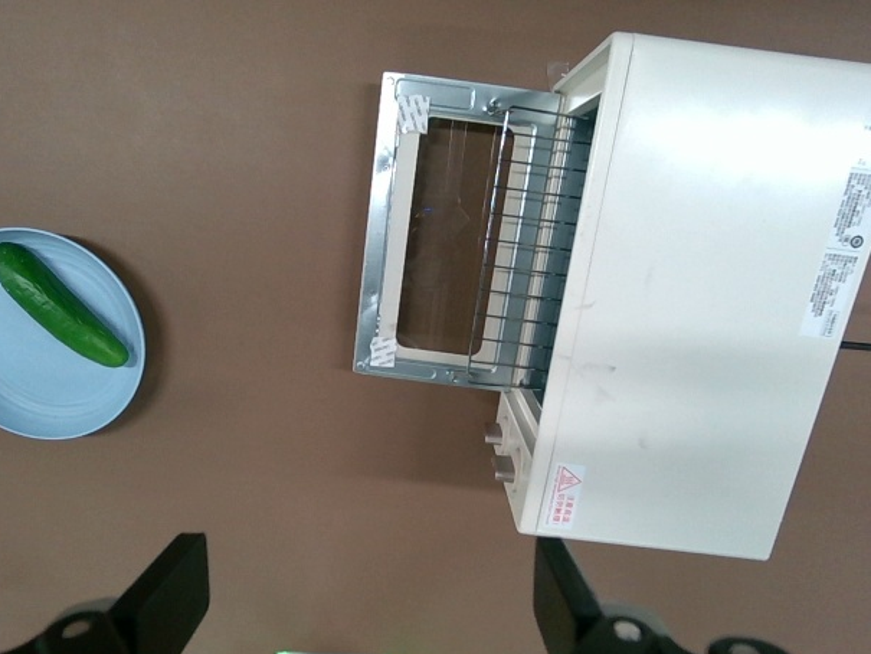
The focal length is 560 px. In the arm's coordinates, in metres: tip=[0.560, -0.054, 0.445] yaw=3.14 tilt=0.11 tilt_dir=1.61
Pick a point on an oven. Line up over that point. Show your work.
Oven: at (698, 288)
Going straight down, the gripper lands at: (406, 298)
Error right in the picture ≈ 0.203 m
Error up in the picture ≈ 0.033 m
Picture right, in the arm's axes = (cos(yaw), sin(yaw)) = (cos(3.14), sin(3.14)) = (-1.000, 0.002)
Picture up, in the arm's axes = (-sin(yaw), cos(yaw)) = (-0.002, -1.000)
Move = error right · picture right + error up · picture up = 0.203 · (-1.000, 0.002) + 0.033 · (-0.002, -1.000) = (-0.203, -0.033) m
Target = tip + move = (0.560, -0.054) + (-0.203, -0.033) = (0.357, -0.087) m
Length of the move = √((-0.203)² + (-0.033)²) = 0.206 m
Already lined up (within 0.02 m)? 0.206 ≥ 0.02, so no
